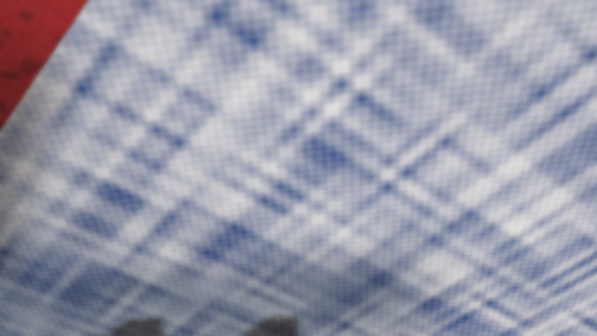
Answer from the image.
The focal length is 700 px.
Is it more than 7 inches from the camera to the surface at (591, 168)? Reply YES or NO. NO
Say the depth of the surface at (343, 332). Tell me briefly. That's 5.3 inches.
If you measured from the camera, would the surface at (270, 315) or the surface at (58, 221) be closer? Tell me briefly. The surface at (58, 221) is the nearer one.
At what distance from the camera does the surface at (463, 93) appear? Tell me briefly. I'd say 3.8 inches.
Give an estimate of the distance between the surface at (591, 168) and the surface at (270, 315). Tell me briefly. I'd say 2.3 inches.
